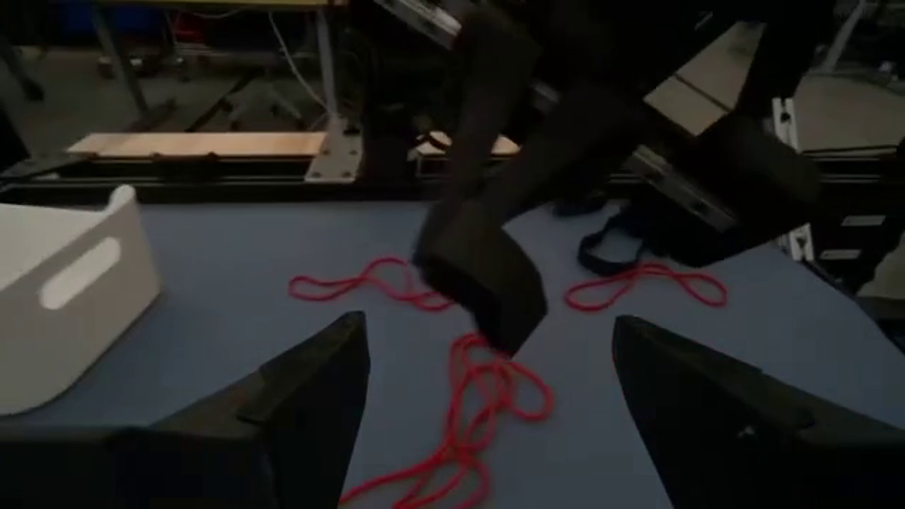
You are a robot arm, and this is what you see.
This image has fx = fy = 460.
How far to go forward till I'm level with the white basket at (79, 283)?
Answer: approx. 156 mm
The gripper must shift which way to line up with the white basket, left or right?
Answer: left
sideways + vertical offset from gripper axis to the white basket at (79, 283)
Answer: left: 239 mm; down: 53 mm
